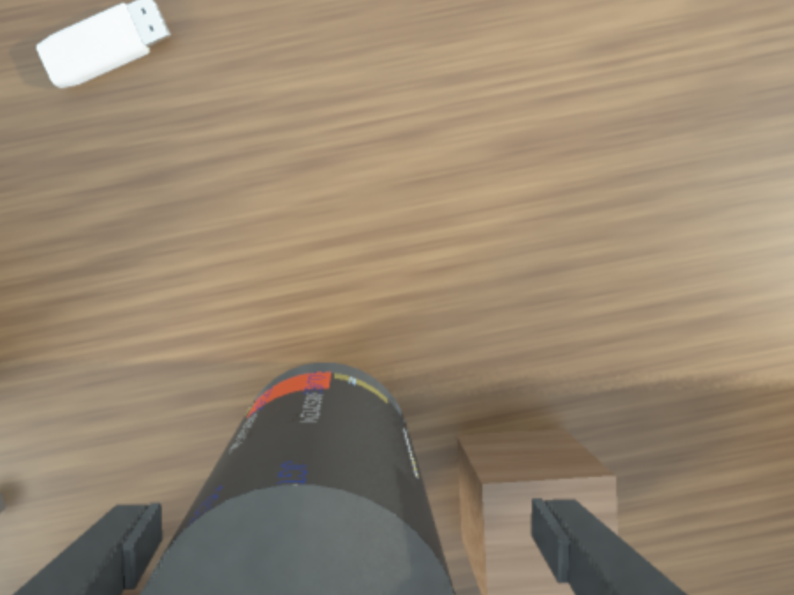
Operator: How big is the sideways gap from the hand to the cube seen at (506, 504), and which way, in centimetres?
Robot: For the cube seen at (506, 504): 4.6 centimetres to the right.
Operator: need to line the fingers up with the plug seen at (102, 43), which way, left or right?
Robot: Left, as far as I can tell.
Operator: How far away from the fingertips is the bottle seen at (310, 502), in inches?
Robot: 0.8 inches in a straight line.
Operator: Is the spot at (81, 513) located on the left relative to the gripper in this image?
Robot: Yes.
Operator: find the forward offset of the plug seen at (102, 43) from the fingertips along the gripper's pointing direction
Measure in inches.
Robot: 3.4 inches more.
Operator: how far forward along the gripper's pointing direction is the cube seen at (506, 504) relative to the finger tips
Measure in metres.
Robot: Roughly 0.047 metres.
